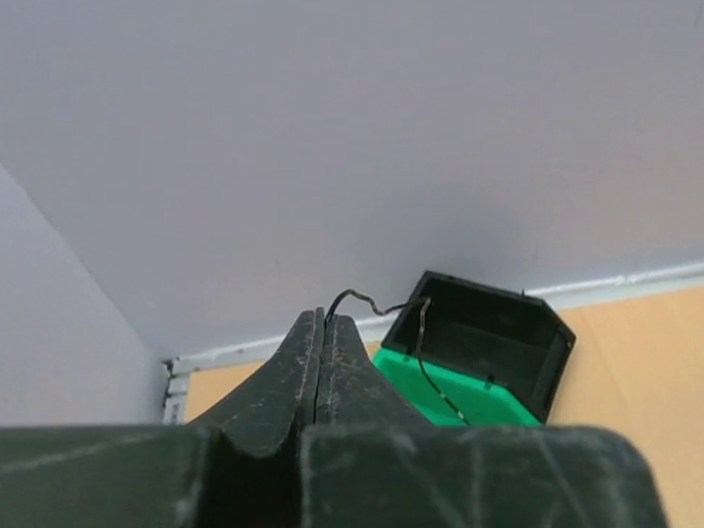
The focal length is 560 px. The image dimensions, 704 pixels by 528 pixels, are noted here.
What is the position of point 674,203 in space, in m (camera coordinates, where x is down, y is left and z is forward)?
(-0.068, -0.365, 0.626)

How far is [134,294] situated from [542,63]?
0.518 m

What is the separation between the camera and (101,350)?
630 millimetres

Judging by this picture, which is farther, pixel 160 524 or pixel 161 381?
pixel 161 381

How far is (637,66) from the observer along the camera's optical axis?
1.652 feet

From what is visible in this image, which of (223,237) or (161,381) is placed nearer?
(223,237)

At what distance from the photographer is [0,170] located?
52.5 centimetres

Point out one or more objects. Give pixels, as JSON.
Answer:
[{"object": "single thin black wire", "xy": [421, 340]}]

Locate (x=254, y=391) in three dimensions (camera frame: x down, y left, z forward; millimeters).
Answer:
(21, 16, 91)

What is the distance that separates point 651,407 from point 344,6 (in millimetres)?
497

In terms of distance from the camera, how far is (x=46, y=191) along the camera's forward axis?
1.831ft

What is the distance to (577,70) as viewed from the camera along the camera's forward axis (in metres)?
0.504

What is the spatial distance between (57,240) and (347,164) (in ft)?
1.049

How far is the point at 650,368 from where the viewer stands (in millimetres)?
609

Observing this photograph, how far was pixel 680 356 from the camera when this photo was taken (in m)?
0.612

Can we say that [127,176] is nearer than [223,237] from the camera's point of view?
Yes

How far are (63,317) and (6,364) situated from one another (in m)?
0.096

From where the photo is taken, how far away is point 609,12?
0.467 meters
